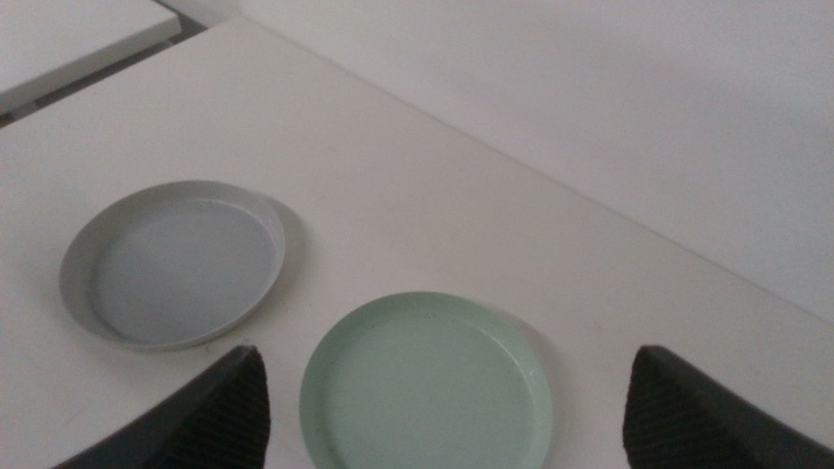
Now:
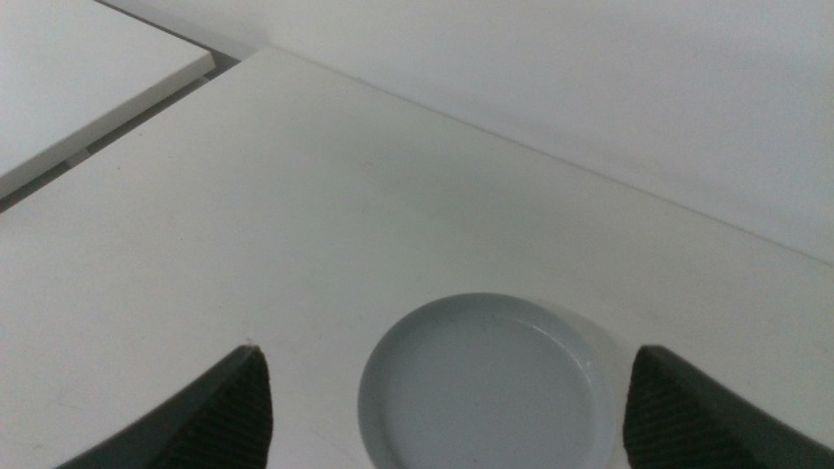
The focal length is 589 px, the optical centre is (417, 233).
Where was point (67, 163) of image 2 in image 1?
[11, 115]
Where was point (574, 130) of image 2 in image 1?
[538, 139]
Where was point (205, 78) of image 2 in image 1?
[169, 42]
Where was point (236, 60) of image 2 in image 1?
[204, 27]
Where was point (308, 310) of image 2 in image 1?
[256, 294]
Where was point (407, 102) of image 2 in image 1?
[376, 91]
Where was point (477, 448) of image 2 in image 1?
[414, 446]
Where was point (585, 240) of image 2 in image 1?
[539, 248]
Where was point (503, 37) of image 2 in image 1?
[479, 38]
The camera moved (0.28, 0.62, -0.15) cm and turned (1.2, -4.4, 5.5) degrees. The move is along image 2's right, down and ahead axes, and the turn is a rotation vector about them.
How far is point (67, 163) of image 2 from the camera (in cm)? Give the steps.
Match in image 1: (11, 115)
Lens distortion: small
Without the rotation = (11, 115) rotated by (-1.2, 4.4, -5.5) degrees = (67, 168)
Parallax in y = 168 - 163 = 5 px, too small to triangulate
Estimated depth ≈ 72.5 cm
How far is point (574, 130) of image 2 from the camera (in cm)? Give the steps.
Match in image 1: (538, 139)
Lens distortion: small
Without the rotation = (538, 139) rotated by (-1.2, 4.4, -5.5) degrees = (576, 136)
Parallax in y = 136 - 130 = 6 px, too small to triangulate
Estimated depth ≈ 59.8 cm
